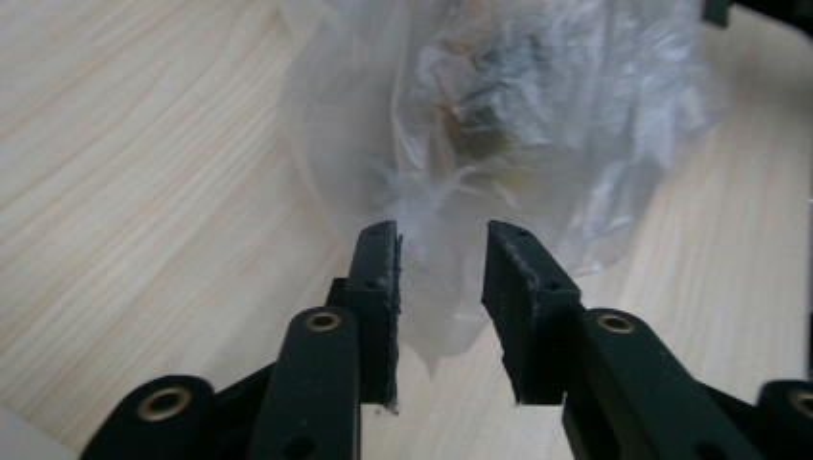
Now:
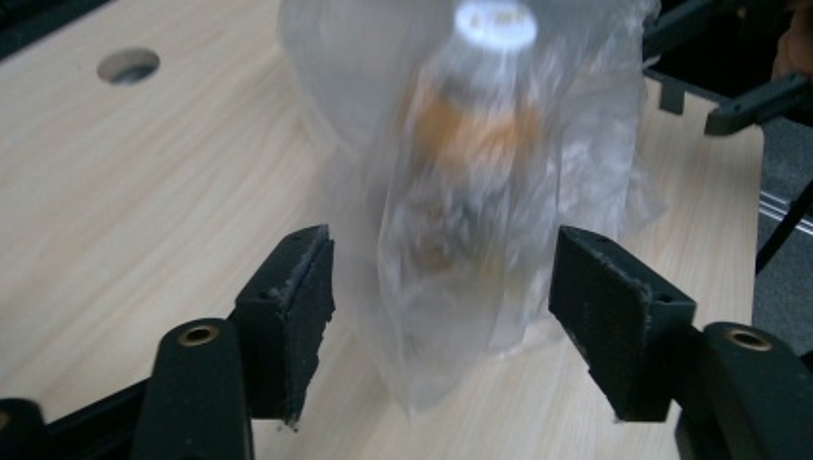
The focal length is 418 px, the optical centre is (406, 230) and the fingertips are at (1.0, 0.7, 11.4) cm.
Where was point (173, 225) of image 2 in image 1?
[109, 124]
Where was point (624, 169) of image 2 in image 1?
[680, 57]
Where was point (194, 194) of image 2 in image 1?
[138, 89]
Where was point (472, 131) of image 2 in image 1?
out of view
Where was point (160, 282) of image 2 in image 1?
[89, 193]
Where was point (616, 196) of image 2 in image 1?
[670, 91]
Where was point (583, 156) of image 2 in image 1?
[636, 33]
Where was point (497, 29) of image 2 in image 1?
out of view
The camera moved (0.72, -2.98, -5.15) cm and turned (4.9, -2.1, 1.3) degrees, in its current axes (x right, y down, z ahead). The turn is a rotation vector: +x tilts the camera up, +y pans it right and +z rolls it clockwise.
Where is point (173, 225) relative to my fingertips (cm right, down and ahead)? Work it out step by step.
In image 1: (109, 124)
Lens distortion: small
Without the rotation = (109, 124) rotated by (-4.9, 2.1, -1.3) degrees = (134, 170)
Shift in y = 170 − 225 = -55 px
Pixels from centre = 170 − 230 = -60 px
Depth = (focal length × move down − pixels from centre × move ahead) / shift = (418 × (-2.98) − (-60) × (-5.15)) / (-55) = (-1245.64 − 309) / (-55) = -1554.64 / (-55) = 28.3 cm
Right of the camera ≈ -15.9 cm
Down from the camera ≈ -0.4 cm
Offset = (right, down, depth) − fingertips = (-15.9, -0.4, 28.3) − (1.0, 0.7, 11.4) = (-16.9, -1.1, 16.9) cm
Between the fingers? no
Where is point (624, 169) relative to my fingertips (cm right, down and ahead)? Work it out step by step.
In image 1: (680, 57)
Lens distortion: small
Without the rotation = (680, 57) rotated by (-4.9, 2.1, -1.3) degrees = (690, 88)
Shift in y = 88 − 169 = -81 px
Pixels from centre = 88 − 230 = -142 px
Depth = (focal length × move down − pixels from centre × move ahead) / shift = (418 × (-2.98) − (-142) × (-5.15)) / (-81) = (-1245.64 − 731.3) / (-81) = -1976.94 / (-81) = 24.4 cm
Right of the camera = (x − centre x) × depth / focal length = (624 − 406) × 24.4 / 418 = 12.7 cm
Down from the camera = (y − centre y) × depth / focal length = (169 − 230) × 24.4 / 418 = -3.6 cm
Offset = (right, down, depth) − fingertips = (12.7, -3.6, 24.4) − (1.0, 0.7, 11.4) = (11.7, -4.3, 13.0) cm
Between the fingers? no
